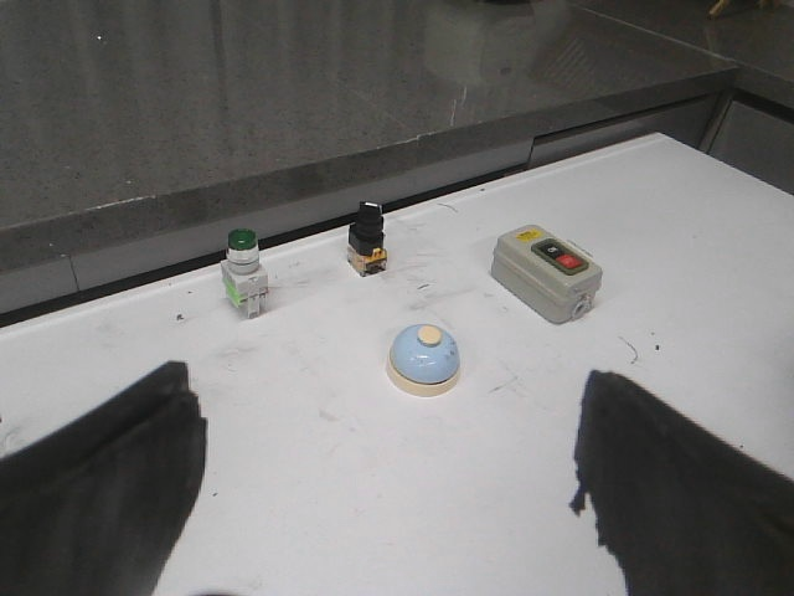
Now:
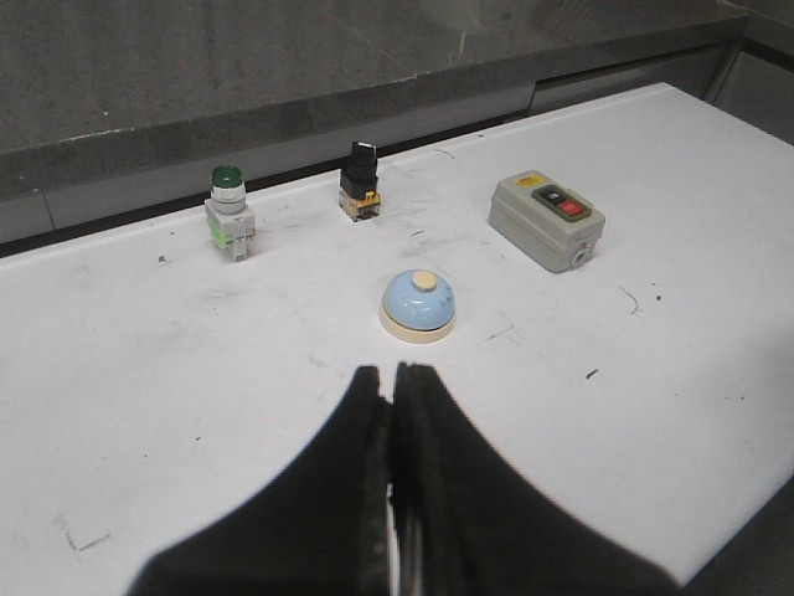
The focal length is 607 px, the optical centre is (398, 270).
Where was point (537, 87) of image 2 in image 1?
[536, 142]
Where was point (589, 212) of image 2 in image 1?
[587, 265]
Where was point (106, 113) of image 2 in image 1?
[128, 181]
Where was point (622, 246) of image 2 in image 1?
[621, 296]
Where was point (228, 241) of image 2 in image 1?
[243, 299]
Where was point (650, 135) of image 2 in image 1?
[647, 185]
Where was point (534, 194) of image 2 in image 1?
[533, 248]
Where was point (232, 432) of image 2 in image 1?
[247, 487]
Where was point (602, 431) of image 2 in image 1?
hidden
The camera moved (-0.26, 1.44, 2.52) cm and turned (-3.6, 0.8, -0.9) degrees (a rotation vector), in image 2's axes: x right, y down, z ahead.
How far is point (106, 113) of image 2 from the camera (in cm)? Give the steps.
Match in image 1: (128, 181)
Lens distortion: small
Corrected for the turn = (128, 181) rotated by (3.6, -0.8, 0.9) degrees = (116, 137)
Disparity in y = 137 - 113 = 24 px
Pixels from centre = 137 - 270 = -133 px
Depth = (focal length * move down - pixels from centre * move ahead) / disparity = (607 * 1.44 - (-133) * 2.52) / 24 = (874.08 - (-335.16)) / 24 = 1209.24 / 24 = 50.4 cm
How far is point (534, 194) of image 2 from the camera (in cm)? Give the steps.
Match in image 1: (533, 248)
Lens distortion: small
Corrected for the turn = (533, 248) rotated by (3.6, -0.8, 0.9) degrees = (525, 212)
Disparity in y = 212 - 194 = 18 px
Pixels from centre = 212 - 270 = -58 px
Depth = (focal length * move down - pixels from centre * move ahead) / disparity = (607 * 1.44 - (-58) * 2.52) / 18 = (874.08 - (-146.16)) / 18 = 1020.24 / 18 = 56.7 cm
